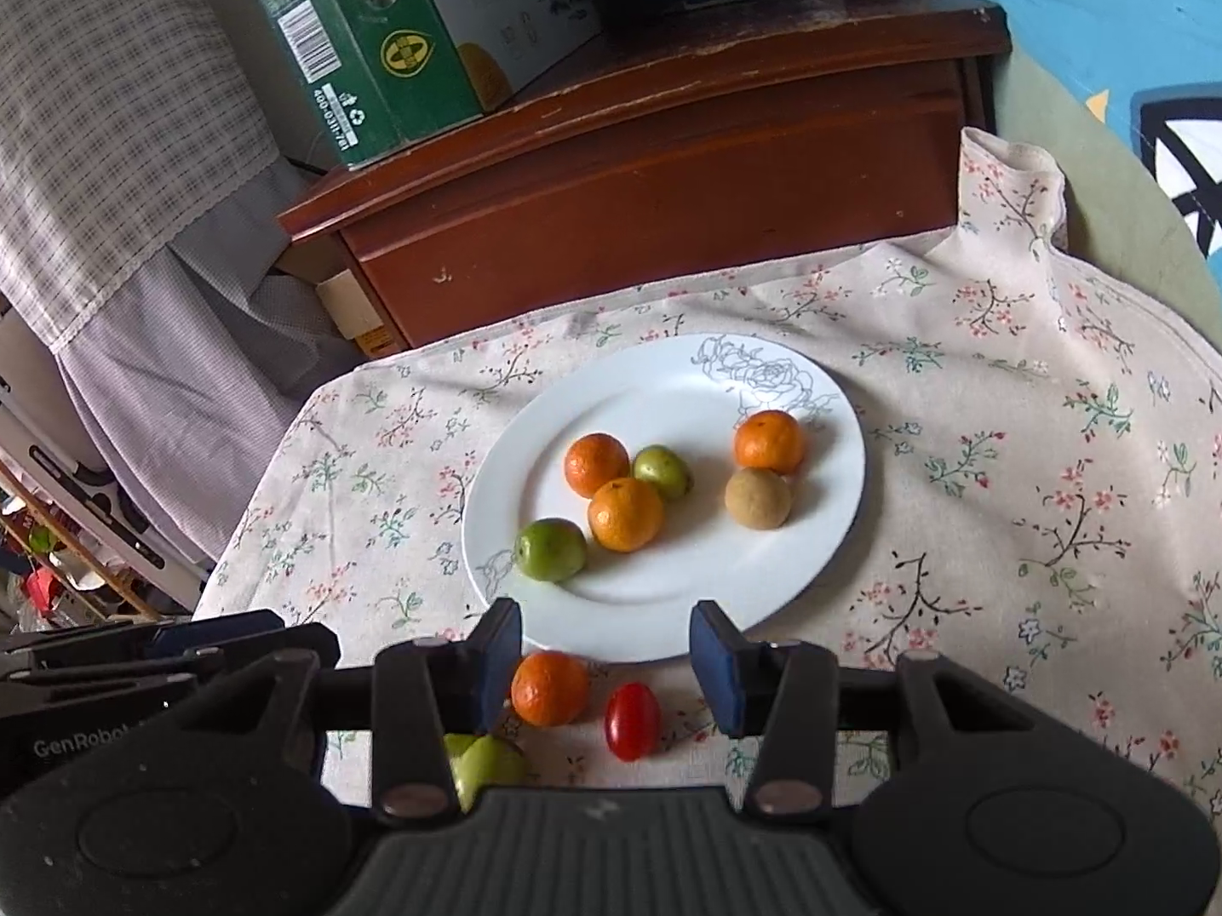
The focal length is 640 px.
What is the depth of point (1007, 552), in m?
0.217
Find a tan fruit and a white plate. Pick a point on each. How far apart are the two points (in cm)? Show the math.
Tan fruit: pixel (758, 496), depth ≈ 26.2 cm
White plate: pixel (779, 573), depth ≈ 24.8 cm
Difference in the image plane ≈ 3.1 cm
Depth difference = 26.2 − 24.8 = 1.4 cm
Total distance = √(difference in the image plane² + depth difference²) = √(3.1² + 1.4²) = 3.4 cm
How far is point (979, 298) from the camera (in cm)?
32.2
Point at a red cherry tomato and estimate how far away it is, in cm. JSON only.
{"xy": [632, 720], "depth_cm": 22.0}
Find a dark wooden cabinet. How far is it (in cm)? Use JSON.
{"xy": [652, 174], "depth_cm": 36.0}
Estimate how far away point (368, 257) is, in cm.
42.5
